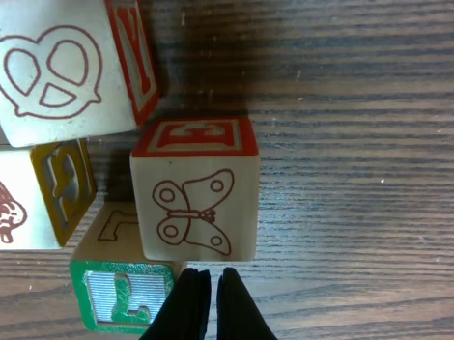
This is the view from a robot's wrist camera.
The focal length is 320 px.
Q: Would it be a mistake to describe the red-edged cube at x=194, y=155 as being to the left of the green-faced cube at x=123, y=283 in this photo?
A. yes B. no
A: A
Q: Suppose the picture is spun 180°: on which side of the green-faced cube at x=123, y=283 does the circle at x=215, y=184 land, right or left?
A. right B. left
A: B
